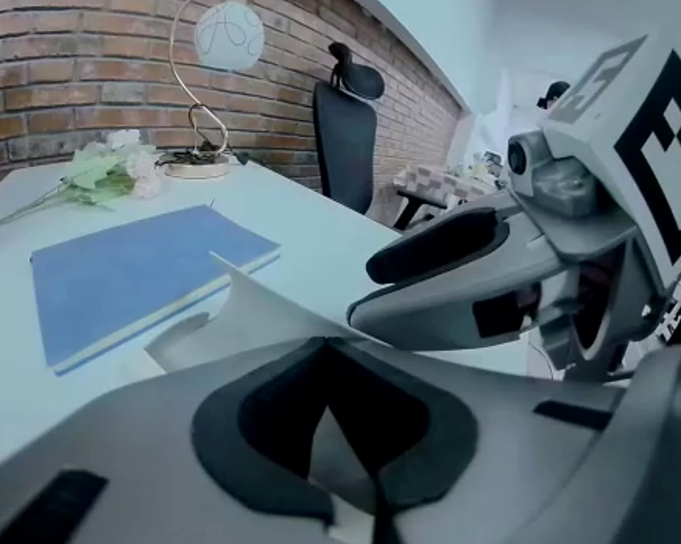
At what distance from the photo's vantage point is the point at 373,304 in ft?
0.353

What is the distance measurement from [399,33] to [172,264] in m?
1.354

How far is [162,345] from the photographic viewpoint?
121 mm

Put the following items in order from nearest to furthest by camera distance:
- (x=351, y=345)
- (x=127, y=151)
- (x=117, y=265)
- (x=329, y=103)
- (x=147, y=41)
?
1. (x=351, y=345)
2. (x=117, y=265)
3. (x=127, y=151)
4. (x=147, y=41)
5. (x=329, y=103)

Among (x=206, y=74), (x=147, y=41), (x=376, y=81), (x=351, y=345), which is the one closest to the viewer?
(x=351, y=345)

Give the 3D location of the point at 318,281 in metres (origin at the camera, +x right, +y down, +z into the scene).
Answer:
(-0.021, 0.009, 0.228)

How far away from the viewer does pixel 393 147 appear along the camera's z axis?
141.2 cm

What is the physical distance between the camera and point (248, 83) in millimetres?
547

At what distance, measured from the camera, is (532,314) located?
7.8cm

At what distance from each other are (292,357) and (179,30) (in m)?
0.765

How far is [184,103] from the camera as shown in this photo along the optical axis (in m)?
0.454

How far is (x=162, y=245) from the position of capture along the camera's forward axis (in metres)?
0.191

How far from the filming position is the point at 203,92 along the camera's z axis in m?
0.472

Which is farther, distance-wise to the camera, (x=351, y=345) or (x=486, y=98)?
(x=486, y=98)

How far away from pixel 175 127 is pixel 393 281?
0.692 m

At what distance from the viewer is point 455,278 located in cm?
8.8

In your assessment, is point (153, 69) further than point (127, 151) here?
Yes

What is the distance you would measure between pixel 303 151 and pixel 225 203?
0.686m

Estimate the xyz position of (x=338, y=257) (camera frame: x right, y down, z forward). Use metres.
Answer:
(-0.002, -0.016, 0.271)

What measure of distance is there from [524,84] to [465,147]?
206.8 centimetres

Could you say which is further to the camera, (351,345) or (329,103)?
(329,103)

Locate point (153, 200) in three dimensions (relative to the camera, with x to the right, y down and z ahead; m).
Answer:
(-0.267, -0.093, 0.268)

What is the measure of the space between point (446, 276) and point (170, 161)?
478 mm
